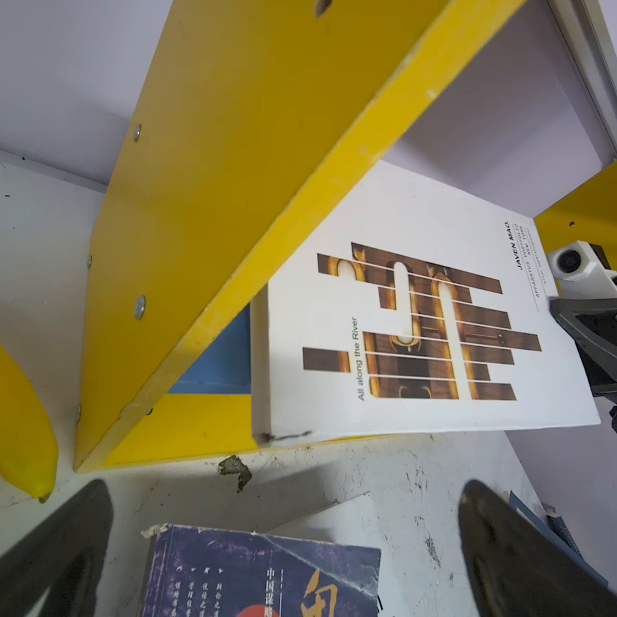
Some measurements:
In the picture, does the white book at pixel 361,365 sit to the left or to the right of the jaws of the gripper?
A) left
B) right
Answer:
B
right or left: where does the yellow banana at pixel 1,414 have to go to get to the navy book at pixel 217,573?
A) left
B) right
Answer:
B
Does pushing the gripper 20 centimeters ahead make its fingertips undershoot the yellow banana?
A) Yes
B) No
Answer:
B
Say the robot moves its gripper 20 centimeters forward in the direction it's pointing. Would the fingertips end up past where they'd be level with the white book at pixel 361,365?
A) Yes
B) No
Answer:
A
